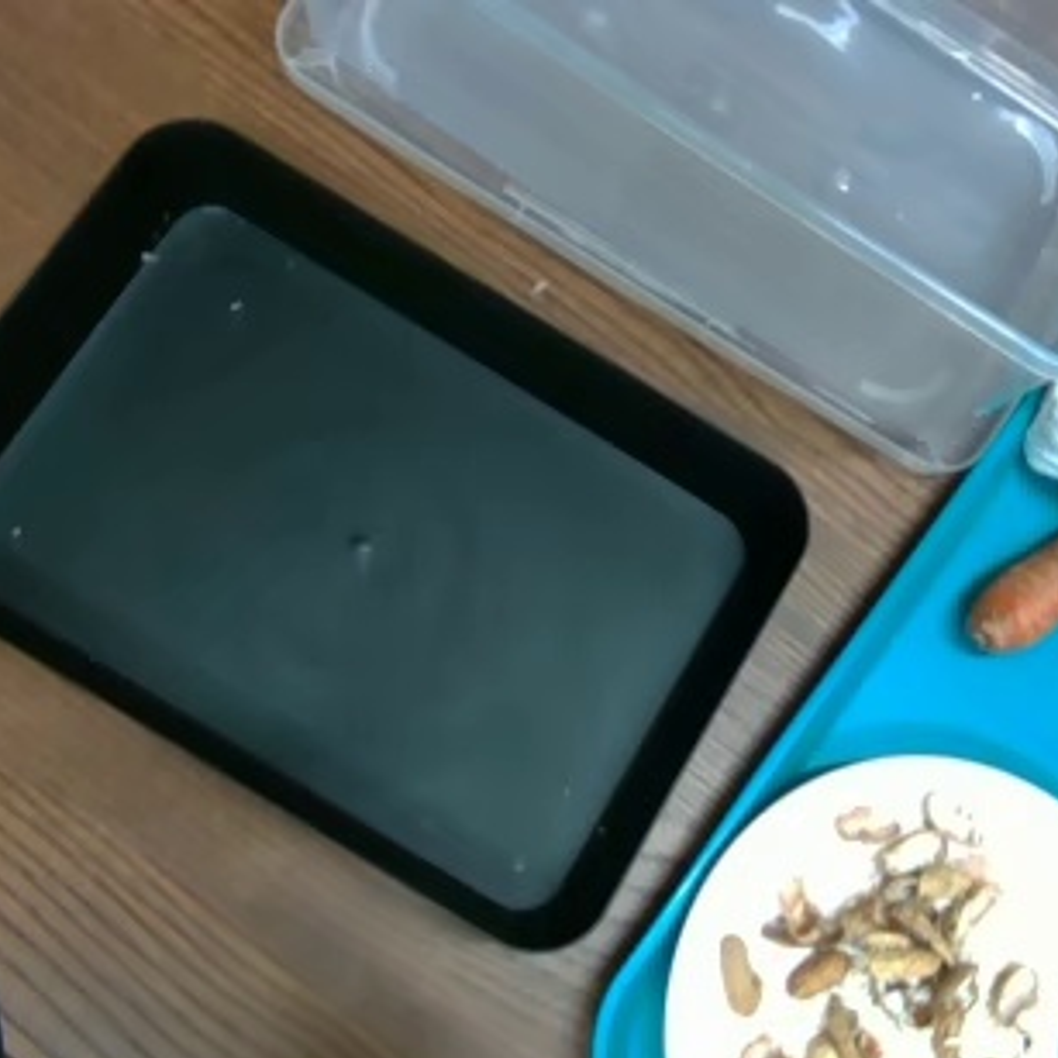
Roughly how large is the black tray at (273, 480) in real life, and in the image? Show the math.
Actual size ≈ 27.5 cm
Edge pixels: (4, 316), (693, 735)
Apparent size = √((693 - 4)² + (735 - 316)²) = 806 px
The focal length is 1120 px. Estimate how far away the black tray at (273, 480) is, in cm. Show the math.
Distance = focal length × actual size / apparent size = 1120 × 27.5 / 806 = 38.2 cm
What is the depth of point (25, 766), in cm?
37.3
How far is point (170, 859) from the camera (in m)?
0.374
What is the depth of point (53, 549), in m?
0.386
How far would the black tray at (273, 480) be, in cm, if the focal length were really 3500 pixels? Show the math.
Distance = focal length × actual size / apparent size = 3500 × 27.5 / 806 = 119.4 cm
